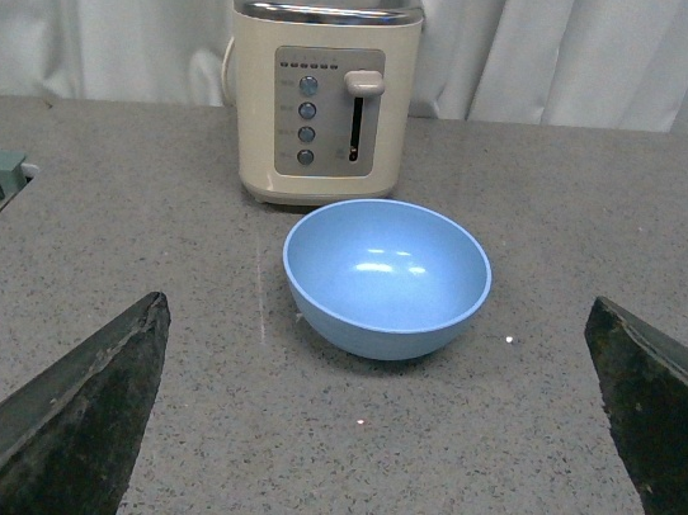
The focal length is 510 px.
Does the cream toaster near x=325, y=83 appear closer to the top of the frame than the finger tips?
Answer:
yes
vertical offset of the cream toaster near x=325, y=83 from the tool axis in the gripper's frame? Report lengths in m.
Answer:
0.042m down
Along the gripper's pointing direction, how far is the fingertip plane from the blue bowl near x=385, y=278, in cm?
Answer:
24.0cm
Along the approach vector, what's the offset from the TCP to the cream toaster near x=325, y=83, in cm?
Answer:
32.6cm
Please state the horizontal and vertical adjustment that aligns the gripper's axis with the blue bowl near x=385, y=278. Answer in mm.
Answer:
35mm to the right, then 171mm down
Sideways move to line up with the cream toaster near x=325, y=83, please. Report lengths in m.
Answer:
0.011m to the left
